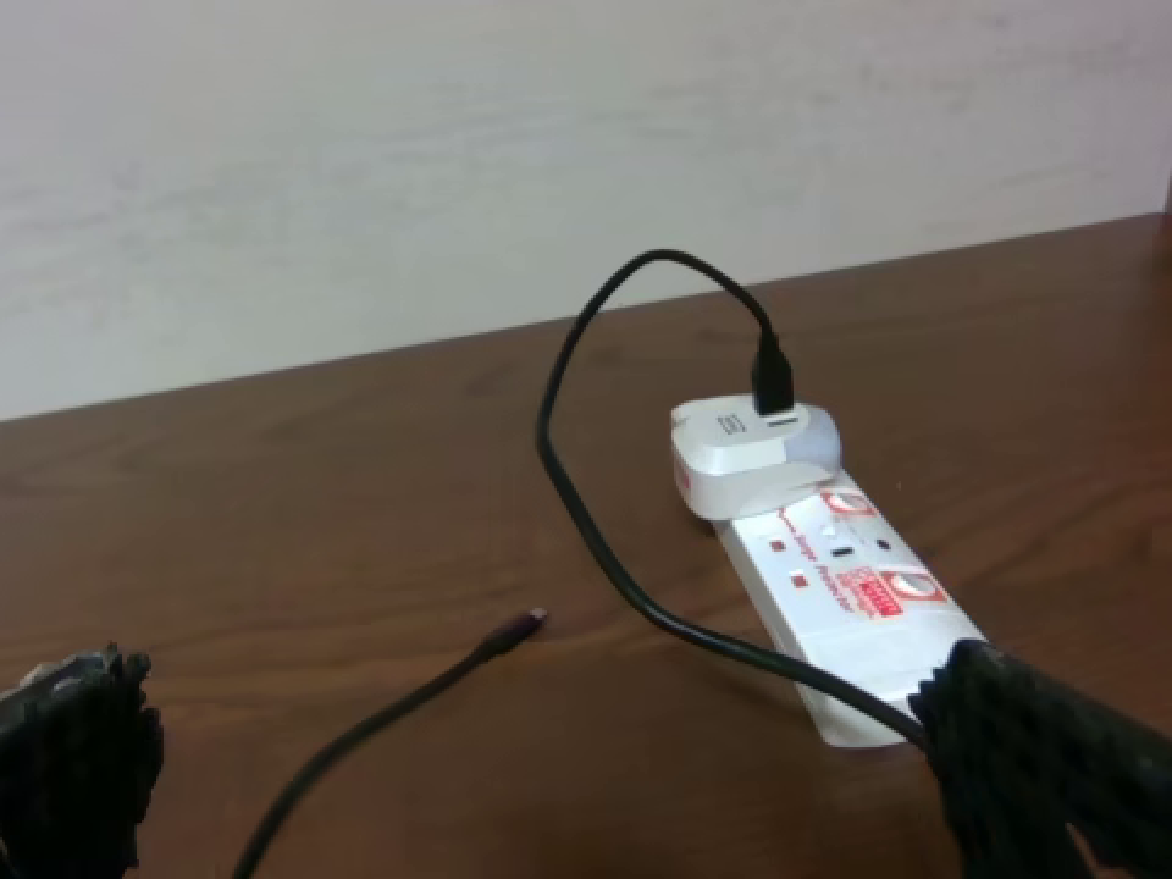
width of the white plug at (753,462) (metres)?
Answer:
Close to 0.069 m.
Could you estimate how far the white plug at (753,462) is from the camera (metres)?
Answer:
Around 0.330 m.
